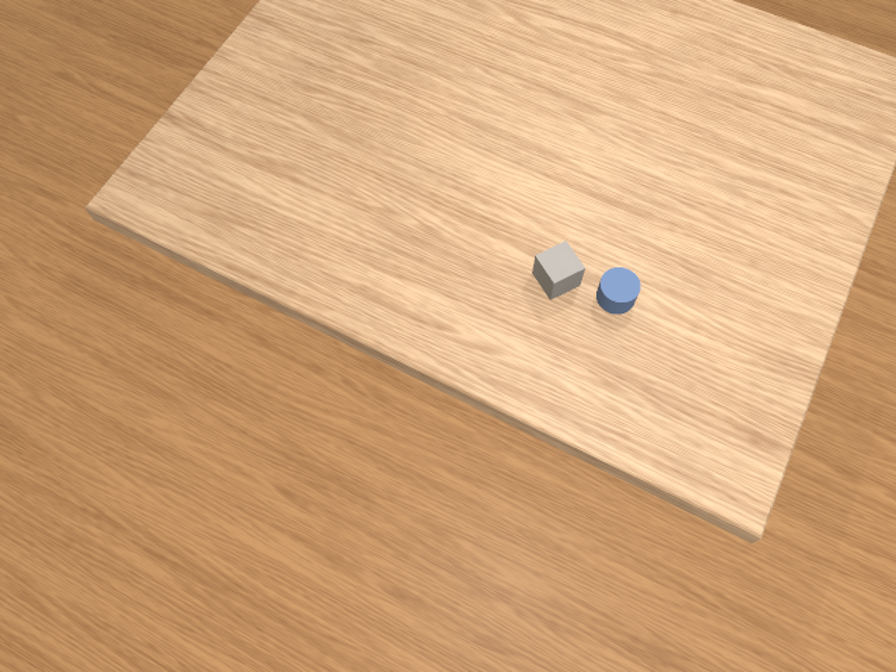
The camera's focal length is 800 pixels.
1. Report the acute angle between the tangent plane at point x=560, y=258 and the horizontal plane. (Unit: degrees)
0 degrees
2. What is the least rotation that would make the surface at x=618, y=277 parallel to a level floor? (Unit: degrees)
0 degrees
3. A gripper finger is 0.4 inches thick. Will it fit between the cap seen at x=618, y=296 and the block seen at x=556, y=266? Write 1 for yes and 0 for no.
1
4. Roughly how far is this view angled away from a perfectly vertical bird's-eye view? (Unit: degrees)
25 degrees
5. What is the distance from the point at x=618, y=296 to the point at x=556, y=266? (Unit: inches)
2.8 inches
